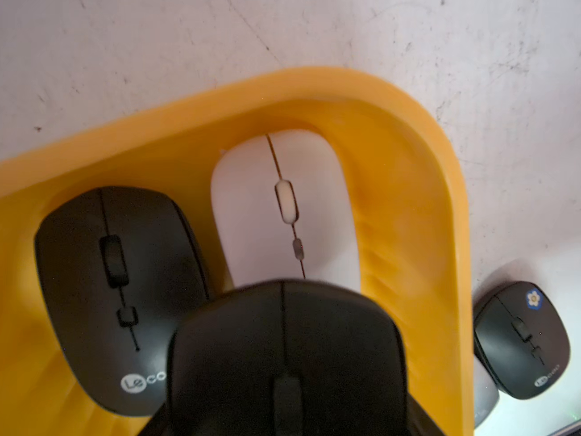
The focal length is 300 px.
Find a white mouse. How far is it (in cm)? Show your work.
Location: (280, 202)
Opposite edges: (217, 228), (350, 206)
Size in pixels = sqrt((350 - 217)^2 + (228 - 206)^2) = 135 px
True size: about 5.4 cm
Depth = focal length * true size / size in pixels = 300 * 5.4 / 135 = 12.0 cm
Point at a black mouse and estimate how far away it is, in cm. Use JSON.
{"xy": [123, 278], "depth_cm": 10.8}
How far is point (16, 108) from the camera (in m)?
0.104
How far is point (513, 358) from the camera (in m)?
0.196
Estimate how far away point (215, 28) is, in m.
0.111
